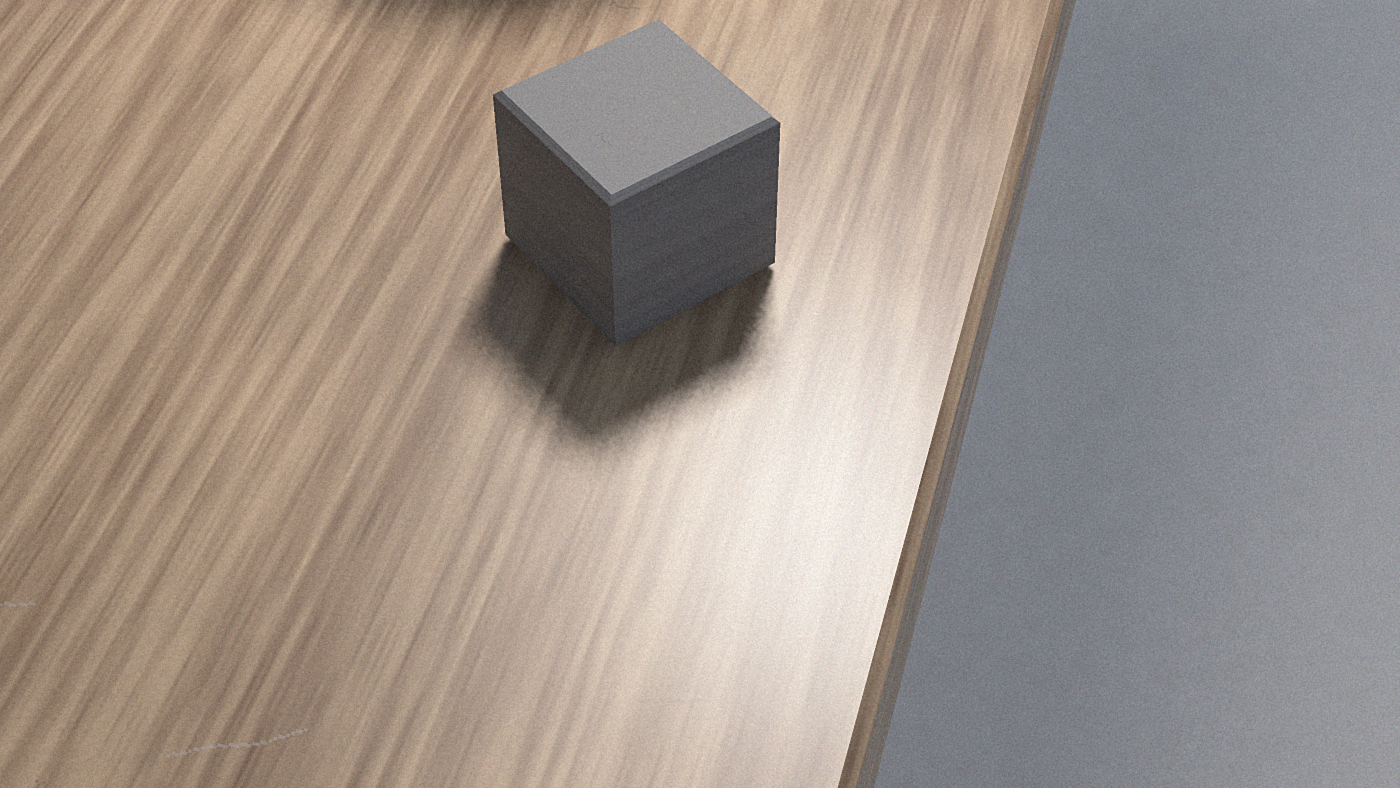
Of the two, pixel (1258, 90) and pixel (375, 314), the one nearest the camera is pixel (375, 314).
Straight-line distance, pixel (720, 157) to the cube at pixel (638, 179): 1.2 centimeters.
The distance from the camera to the cube at pixel (638, 179) is 27.0 centimeters.
Going straight from pixel (663, 73) to pixel (1258, 90) covers 130.0 centimeters.
The distance of pixel (522, 236) from pixel (375, 314) is about 2.3 centimeters.
From the lens, pixel (720, 157) is about 27.5 centimeters away.
Pixel (663, 73) has a depth from the camera of 28.4 centimeters.
